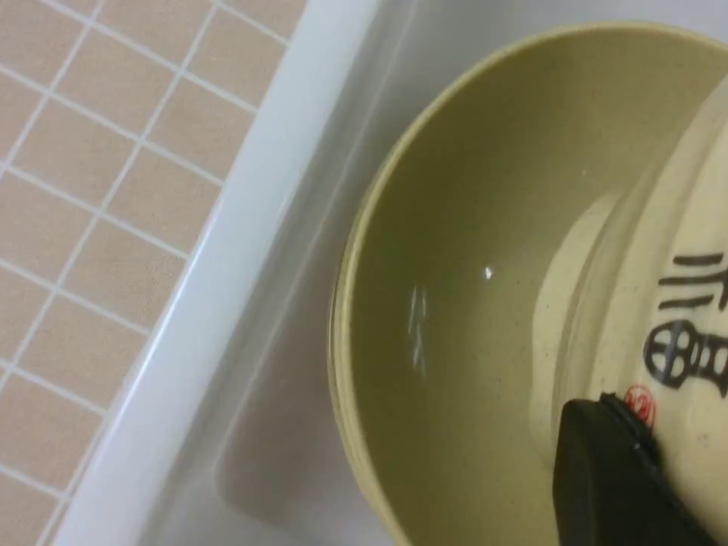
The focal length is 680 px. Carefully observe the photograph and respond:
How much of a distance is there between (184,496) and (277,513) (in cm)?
4.3

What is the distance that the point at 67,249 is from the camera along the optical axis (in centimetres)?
32.0

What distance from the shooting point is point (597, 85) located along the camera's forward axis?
0.256 meters

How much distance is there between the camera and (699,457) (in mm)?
93

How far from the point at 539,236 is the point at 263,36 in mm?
172

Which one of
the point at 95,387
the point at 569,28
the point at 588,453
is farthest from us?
the point at 95,387

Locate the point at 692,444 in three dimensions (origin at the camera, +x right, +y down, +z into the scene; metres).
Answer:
(0.044, 0.023, 0.092)

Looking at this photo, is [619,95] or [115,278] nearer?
[619,95]

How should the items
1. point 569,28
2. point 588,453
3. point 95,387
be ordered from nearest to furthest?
point 588,453, point 569,28, point 95,387

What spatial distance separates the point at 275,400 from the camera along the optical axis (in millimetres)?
325

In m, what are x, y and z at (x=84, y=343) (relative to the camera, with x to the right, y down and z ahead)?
(-0.128, 0.033, 0.317)

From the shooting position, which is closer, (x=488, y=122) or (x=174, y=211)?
(x=488, y=122)

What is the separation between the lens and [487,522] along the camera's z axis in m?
0.250

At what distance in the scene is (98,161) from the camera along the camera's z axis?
32.7cm

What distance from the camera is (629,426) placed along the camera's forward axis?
103 millimetres

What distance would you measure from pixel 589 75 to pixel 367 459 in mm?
158

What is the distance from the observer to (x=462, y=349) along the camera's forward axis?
0.917ft

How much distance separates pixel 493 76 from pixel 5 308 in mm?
236

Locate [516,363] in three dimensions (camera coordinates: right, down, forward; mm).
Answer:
(64, 38, 284)

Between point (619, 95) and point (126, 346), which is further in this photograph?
point (126, 346)

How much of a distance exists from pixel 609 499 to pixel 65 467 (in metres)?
0.282

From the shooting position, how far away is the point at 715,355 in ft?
0.301

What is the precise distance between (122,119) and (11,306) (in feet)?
0.330
